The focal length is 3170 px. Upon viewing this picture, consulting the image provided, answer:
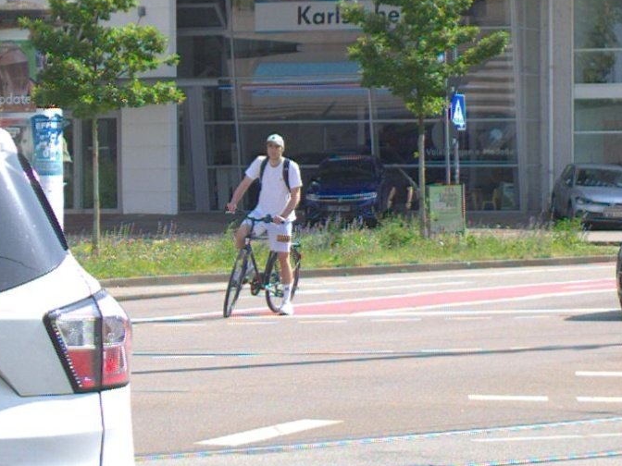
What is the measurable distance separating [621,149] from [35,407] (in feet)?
239

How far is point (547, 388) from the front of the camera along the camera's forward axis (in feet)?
67.1

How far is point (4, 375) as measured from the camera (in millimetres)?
6436

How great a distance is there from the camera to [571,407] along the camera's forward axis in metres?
19.1

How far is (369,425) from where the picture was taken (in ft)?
58.8

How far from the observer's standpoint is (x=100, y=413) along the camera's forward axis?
660cm

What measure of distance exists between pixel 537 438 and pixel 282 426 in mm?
1500

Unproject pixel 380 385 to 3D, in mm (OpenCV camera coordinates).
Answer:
(452, 983, 20656)

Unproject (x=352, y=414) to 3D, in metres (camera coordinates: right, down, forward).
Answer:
(0.24, 1.08, 19.00)

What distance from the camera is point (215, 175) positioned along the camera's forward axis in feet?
261

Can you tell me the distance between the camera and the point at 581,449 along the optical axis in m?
16.5

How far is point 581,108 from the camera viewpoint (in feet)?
255

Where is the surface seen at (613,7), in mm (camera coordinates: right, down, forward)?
(7408, -5512, 78392)

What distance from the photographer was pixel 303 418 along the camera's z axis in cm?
1839
